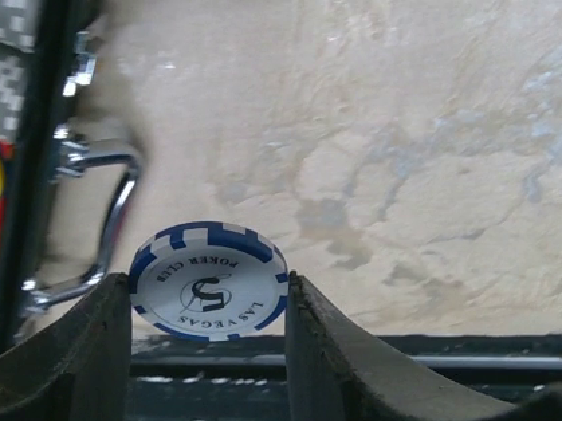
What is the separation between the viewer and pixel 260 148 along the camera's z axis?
26.3 cm

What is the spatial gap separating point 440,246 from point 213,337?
0.164 m

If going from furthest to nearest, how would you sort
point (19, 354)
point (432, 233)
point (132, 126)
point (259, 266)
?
point (432, 233), point (132, 126), point (259, 266), point (19, 354)

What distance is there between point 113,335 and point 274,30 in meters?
0.152

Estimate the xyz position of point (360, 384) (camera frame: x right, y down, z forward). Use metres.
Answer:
(0.011, 0.024, 0.083)

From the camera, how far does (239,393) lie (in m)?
0.380

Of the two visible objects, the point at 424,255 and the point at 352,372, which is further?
the point at 424,255

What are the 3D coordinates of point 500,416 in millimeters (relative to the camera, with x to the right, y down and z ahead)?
(16, 15, 45)

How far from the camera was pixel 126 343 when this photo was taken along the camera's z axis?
130mm

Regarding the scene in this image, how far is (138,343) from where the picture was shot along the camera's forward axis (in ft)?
1.209

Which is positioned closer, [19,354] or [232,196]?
[19,354]

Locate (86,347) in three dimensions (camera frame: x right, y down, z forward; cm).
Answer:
(-3.1, 2.2, 9.1)

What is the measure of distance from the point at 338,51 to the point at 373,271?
0.121 m

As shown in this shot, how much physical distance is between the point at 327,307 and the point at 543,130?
166mm

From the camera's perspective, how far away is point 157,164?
0.900 ft

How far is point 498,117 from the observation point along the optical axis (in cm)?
24.2

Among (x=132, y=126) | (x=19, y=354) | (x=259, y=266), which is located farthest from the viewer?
(x=132, y=126)

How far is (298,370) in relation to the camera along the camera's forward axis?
0.436ft

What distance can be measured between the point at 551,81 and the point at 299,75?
96mm

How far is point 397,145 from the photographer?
25.5 cm

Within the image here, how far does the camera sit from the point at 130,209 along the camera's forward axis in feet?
0.966

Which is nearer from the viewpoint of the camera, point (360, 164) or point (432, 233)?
point (360, 164)

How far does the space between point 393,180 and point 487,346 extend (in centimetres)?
12.4
